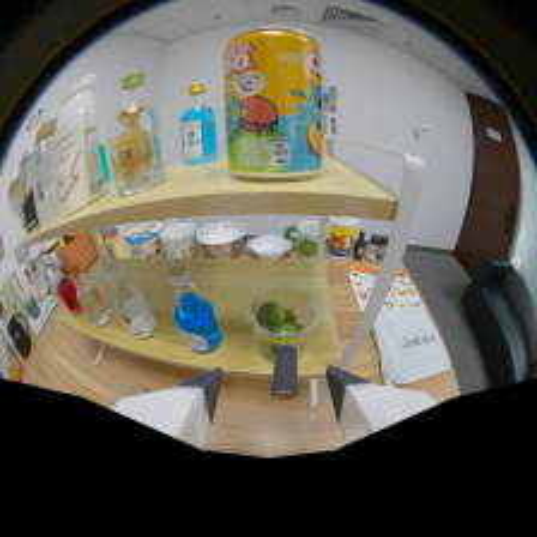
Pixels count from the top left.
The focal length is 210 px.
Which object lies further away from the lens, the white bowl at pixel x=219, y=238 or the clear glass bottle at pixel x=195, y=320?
The white bowl, I'd say.
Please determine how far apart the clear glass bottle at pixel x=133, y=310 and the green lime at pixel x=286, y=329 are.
Around 162 mm, point to point.
